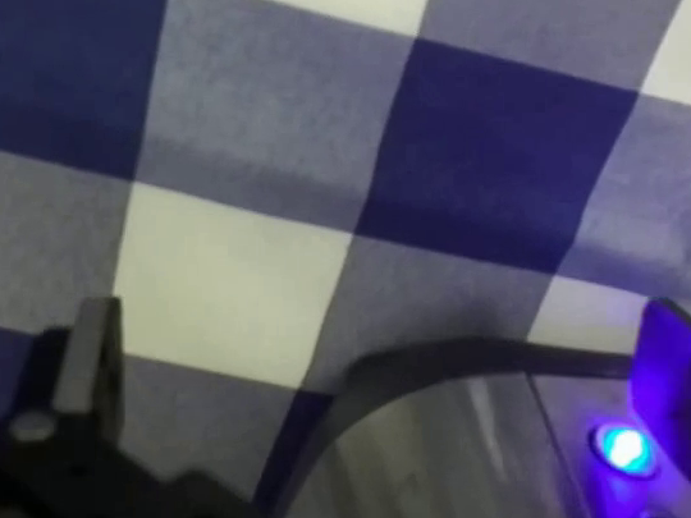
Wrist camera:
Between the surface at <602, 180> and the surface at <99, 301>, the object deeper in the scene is the surface at <602, 180>.
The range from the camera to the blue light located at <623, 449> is 17 centimeters.
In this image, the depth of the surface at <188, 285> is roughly 19 centimeters.
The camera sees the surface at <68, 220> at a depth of 18 centimeters.
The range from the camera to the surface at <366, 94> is 18 centimeters.
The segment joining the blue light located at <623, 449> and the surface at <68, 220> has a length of 11 centimeters.
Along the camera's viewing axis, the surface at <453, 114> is 18 centimeters out.
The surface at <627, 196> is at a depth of 20 centimeters.
